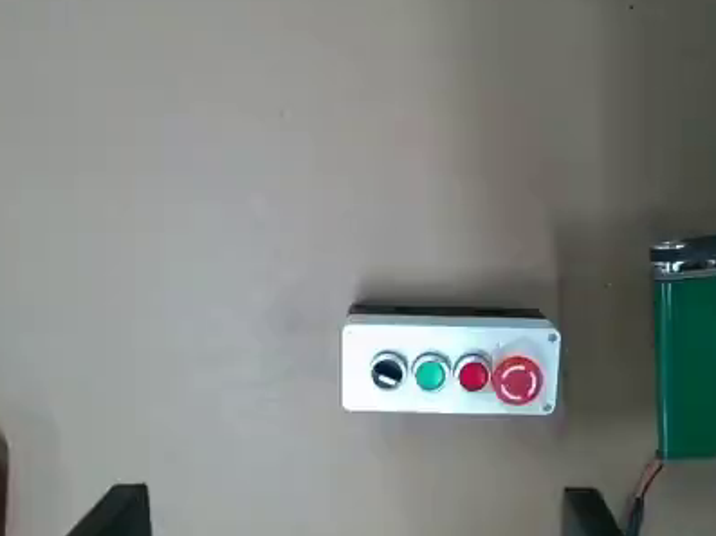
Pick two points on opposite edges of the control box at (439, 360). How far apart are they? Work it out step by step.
True span: about 17.0 cm
Endpoints: (341, 357), (557, 364)
Apparent span = sqrt((557 - 341)^2 + (364 - 357)^2) = 216 px
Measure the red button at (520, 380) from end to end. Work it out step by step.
True span: about 3.8 cm
Endpoints: (491, 380), (541, 380)
Apparent span = 541 - 491 = 50 px
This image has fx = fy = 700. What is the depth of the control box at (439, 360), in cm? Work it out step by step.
Depth = focal length * true span / apparent span = 700 * 17.0 / 216 = 55.1 cm
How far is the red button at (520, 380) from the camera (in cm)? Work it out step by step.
Depth = focal length * true span / apparent span = 700 * 3.8 / 50 = 53.2 cm
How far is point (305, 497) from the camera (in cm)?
63.9
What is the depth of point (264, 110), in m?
0.58
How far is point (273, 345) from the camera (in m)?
0.61
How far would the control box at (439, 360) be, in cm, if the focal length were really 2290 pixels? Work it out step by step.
Depth = focal length * true span / apparent span = 2290 * 17.0 / 216 = 180.2 cm
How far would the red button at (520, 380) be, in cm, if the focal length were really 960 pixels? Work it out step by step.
Depth = focal length * true span / apparent span = 960 * 3.8 / 50 = 73.0 cm
